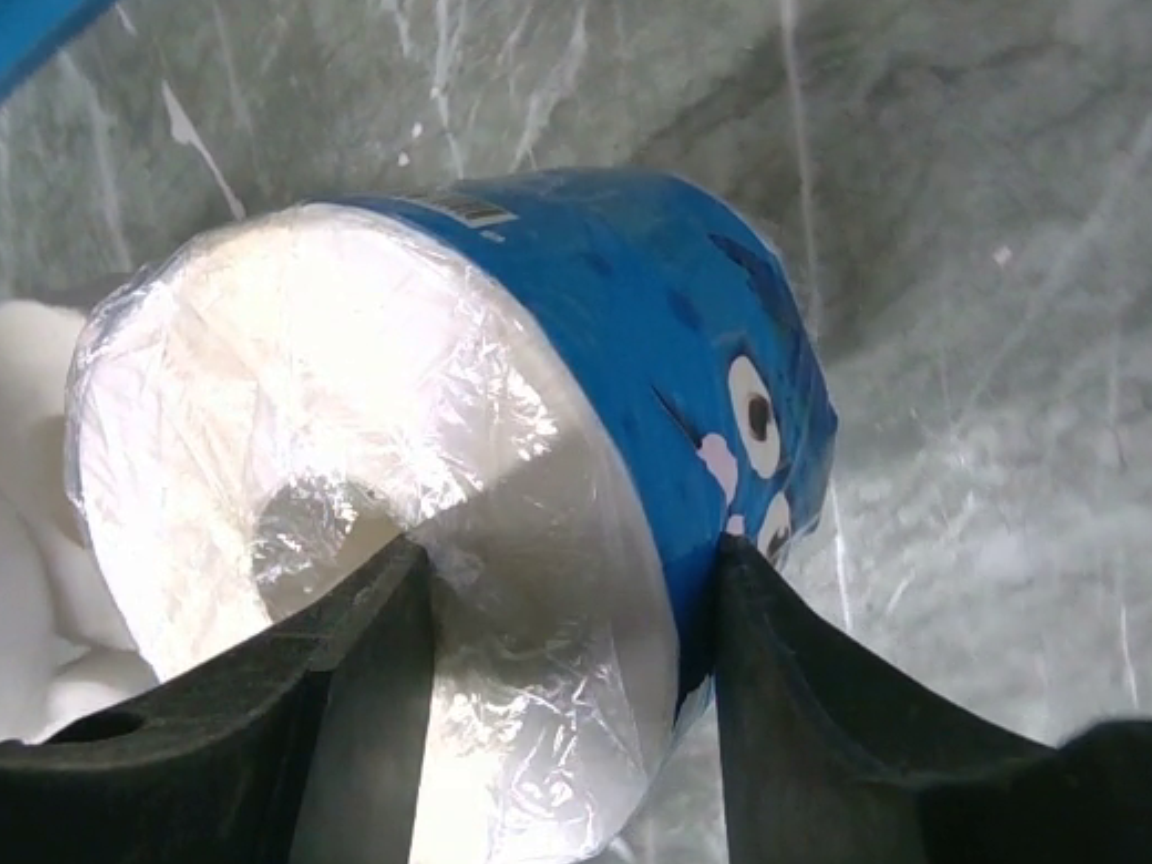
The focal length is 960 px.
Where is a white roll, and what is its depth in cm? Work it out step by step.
Location: (324, 399)
Opposite edges: (181, 252), (583, 855)
Span in the image = sqrt((583 - 181)**2 + (855 - 252)**2) = 725 px
True span ~ 10.8 cm
Depth = focal length * true span / span in the image = 960 * 10.8 / 725 = 14.3 cm
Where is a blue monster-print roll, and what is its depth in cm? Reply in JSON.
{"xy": [645, 278], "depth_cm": 14.8}
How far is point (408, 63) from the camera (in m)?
0.292
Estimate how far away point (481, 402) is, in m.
0.127
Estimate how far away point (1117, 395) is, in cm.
24.5
